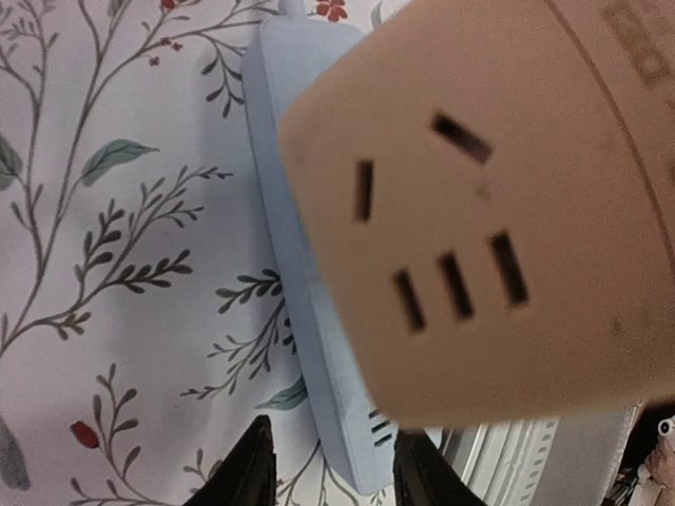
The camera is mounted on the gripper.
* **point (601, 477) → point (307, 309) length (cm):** 57.3
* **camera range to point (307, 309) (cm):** 11.3
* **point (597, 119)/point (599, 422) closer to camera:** point (597, 119)
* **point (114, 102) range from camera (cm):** 9.9
